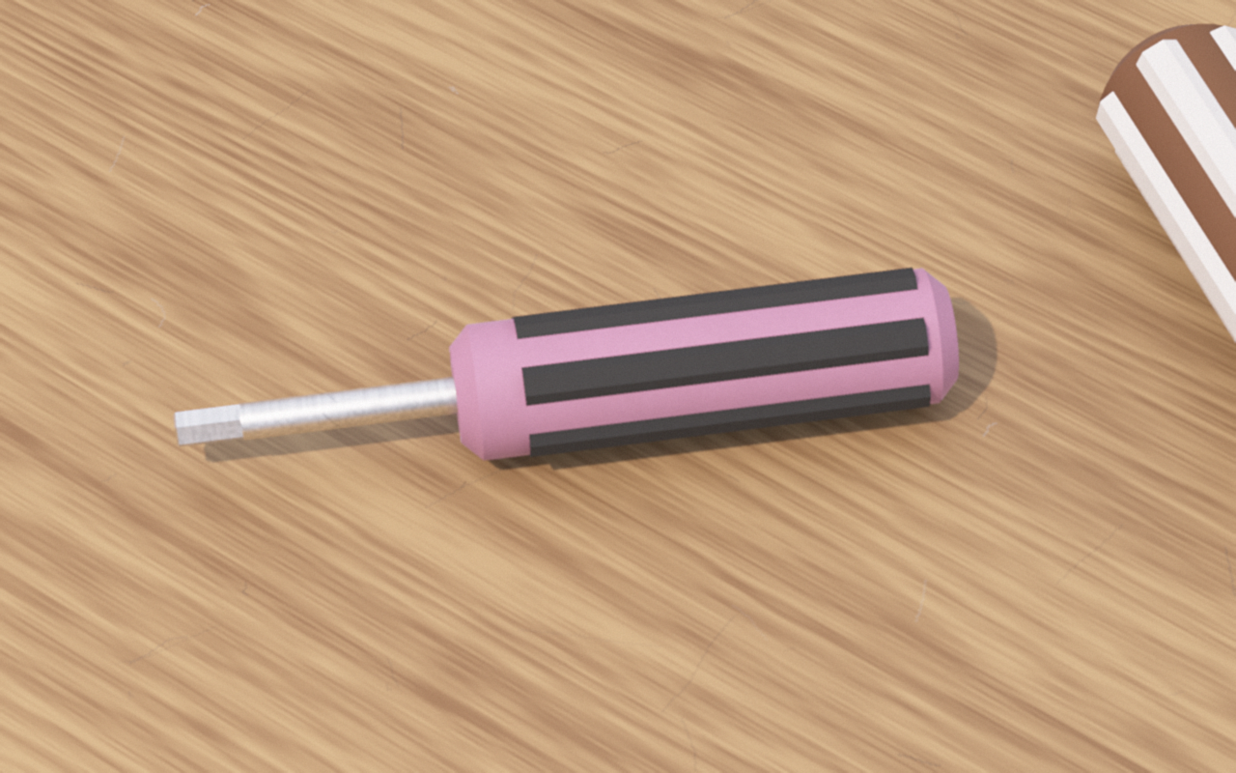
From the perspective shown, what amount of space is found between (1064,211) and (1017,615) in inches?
3.09

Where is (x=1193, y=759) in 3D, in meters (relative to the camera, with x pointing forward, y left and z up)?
(0.585, -0.083, -0.054)

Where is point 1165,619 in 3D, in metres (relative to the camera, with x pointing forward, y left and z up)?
(0.600, -0.081, -0.034)

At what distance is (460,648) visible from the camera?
600 millimetres

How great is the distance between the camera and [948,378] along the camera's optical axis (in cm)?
61.3

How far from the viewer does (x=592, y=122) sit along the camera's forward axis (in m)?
0.662

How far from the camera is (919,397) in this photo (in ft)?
2.008

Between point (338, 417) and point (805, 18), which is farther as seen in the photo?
point (805, 18)

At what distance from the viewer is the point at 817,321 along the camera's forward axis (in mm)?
609

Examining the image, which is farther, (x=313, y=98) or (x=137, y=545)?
(x=313, y=98)

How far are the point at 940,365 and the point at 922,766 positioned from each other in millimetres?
63

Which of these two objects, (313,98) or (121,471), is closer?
(121,471)

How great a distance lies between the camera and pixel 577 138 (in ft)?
2.165

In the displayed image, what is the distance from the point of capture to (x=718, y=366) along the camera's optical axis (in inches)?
23.85

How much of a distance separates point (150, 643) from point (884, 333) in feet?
0.389

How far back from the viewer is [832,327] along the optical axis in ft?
1.996
